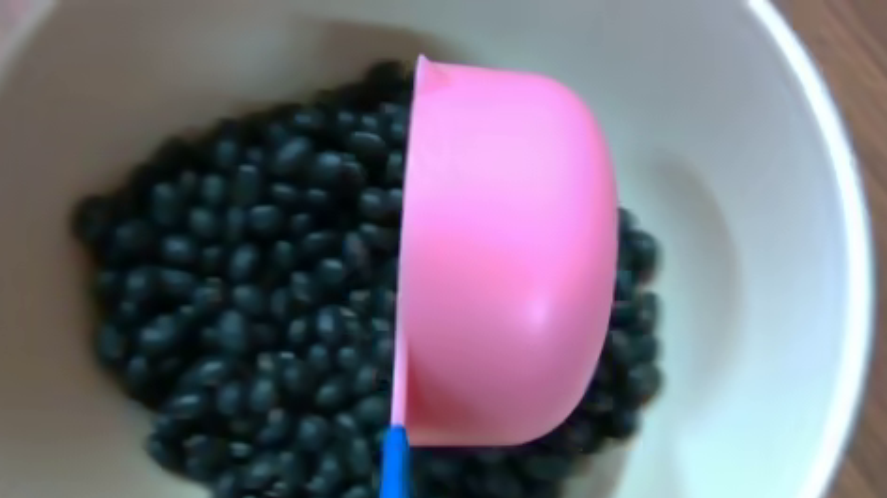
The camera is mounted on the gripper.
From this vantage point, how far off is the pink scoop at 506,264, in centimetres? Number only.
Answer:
10.1
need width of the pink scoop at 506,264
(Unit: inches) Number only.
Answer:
1.5
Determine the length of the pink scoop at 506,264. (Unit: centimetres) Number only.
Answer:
7.0
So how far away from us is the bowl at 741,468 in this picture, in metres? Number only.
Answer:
0.116
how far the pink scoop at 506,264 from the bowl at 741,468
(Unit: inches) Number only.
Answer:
2.5
